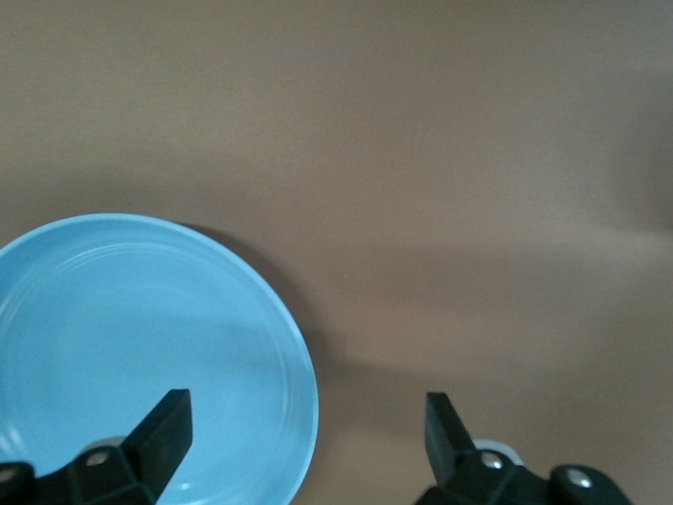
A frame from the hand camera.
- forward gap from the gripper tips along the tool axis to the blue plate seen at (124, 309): 6.4 centimetres
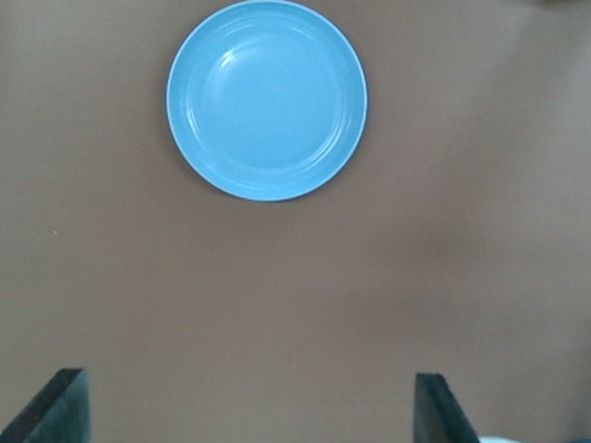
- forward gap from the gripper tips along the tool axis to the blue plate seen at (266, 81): 41.9 centimetres
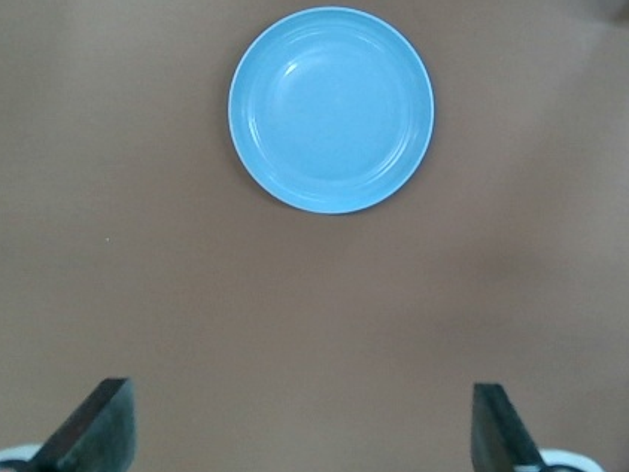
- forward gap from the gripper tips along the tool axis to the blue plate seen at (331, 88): 42.5 centimetres
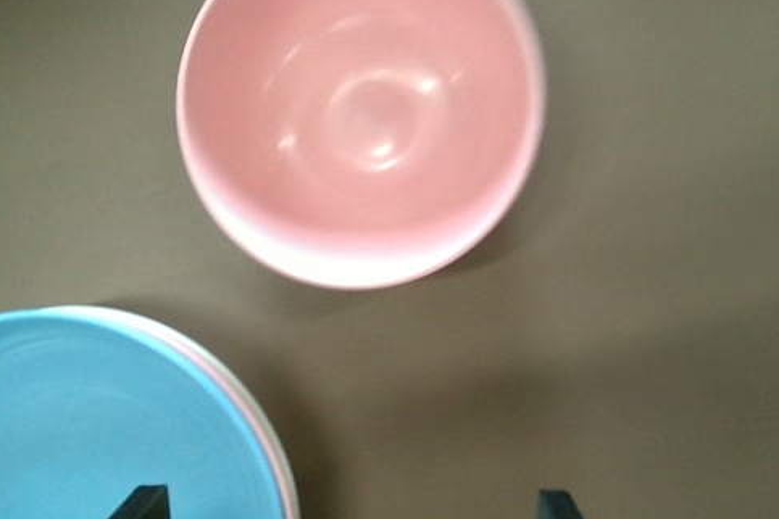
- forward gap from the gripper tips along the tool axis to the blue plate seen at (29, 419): 13.0 centimetres
